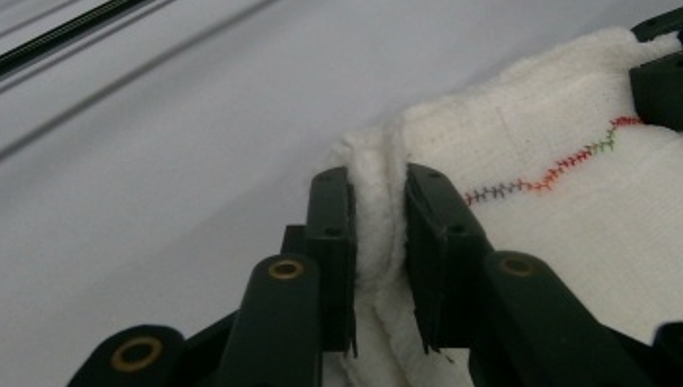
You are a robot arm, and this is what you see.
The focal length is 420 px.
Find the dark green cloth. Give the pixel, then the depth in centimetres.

No dark green cloth visible.

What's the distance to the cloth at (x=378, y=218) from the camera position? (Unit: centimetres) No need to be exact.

~10 cm.

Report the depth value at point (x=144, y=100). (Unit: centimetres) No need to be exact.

~13 cm.

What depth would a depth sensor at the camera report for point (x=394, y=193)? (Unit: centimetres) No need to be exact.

~10 cm.

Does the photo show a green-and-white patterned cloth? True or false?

False.

